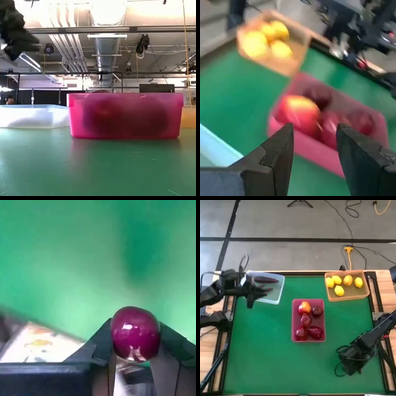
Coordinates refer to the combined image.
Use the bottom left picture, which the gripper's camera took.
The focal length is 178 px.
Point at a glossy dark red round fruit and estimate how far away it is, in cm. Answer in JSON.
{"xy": [135, 336], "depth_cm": 7.8}
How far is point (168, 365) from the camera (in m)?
0.069
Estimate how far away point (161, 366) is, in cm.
7.8
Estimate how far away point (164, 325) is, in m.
0.093
